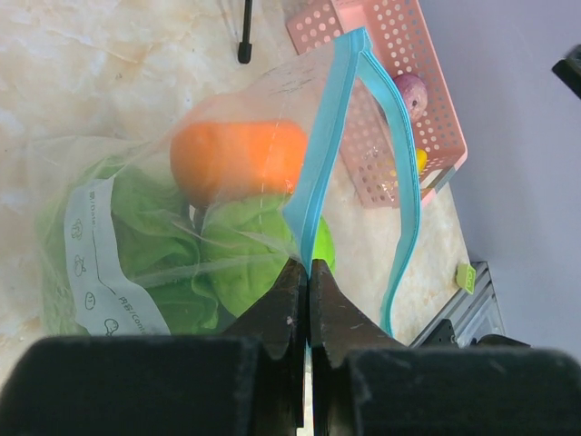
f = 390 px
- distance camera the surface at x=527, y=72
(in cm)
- 64.5 centimeters
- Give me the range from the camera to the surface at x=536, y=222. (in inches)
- 28.3 inches
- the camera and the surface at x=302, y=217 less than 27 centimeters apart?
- Yep
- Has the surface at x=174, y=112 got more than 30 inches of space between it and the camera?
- Nope
